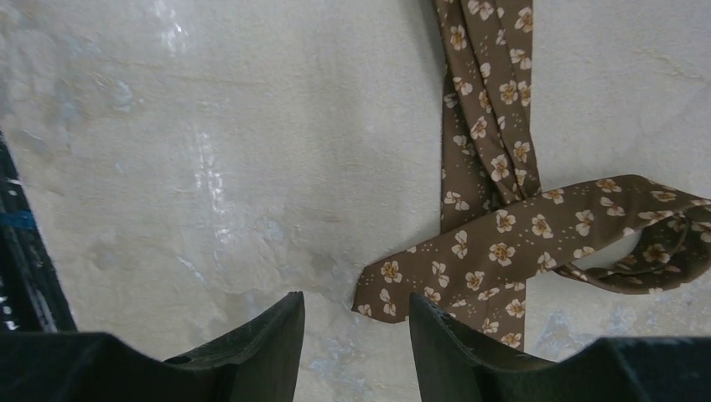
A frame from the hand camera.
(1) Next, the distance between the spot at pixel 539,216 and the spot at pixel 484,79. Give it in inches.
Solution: 2.7 inches
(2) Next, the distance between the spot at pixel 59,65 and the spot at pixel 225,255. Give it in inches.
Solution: 4.2 inches
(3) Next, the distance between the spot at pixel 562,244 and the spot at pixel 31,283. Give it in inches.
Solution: 9.8 inches
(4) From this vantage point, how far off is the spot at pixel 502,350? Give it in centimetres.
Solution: 8.2 centimetres
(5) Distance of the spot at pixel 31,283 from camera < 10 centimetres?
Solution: No
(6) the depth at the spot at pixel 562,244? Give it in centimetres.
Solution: 16.6 centimetres
